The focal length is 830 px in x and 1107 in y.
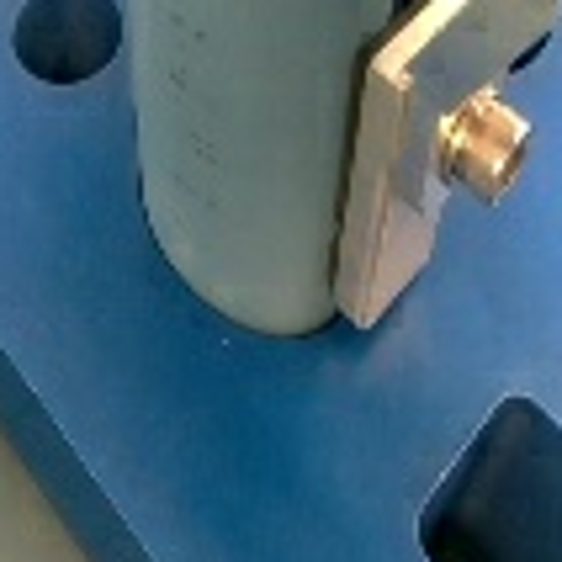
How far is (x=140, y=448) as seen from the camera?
0.129 meters

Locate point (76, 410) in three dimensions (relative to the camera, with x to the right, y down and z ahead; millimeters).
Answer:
(-33, 16, 131)

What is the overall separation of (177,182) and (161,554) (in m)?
0.042

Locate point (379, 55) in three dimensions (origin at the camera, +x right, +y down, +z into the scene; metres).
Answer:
(0.012, -0.021, 0.107)

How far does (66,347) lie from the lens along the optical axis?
0.136 m

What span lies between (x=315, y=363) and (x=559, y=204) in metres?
0.055

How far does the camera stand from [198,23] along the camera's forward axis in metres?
0.105

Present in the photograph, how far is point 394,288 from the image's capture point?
0.139m

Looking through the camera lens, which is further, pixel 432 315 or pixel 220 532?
pixel 432 315

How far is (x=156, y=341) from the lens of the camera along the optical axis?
0.137 meters

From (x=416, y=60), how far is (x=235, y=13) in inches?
0.89

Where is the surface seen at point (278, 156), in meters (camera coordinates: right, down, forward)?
(-0.001, -0.013, 0.115)

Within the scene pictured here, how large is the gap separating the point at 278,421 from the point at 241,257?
21 mm

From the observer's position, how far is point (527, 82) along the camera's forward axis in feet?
0.563

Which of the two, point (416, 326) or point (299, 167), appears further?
point (416, 326)

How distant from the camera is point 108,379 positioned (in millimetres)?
134

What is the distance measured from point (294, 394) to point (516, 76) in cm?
7.3

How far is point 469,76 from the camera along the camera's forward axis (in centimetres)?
10.3

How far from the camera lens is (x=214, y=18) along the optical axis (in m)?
0.103
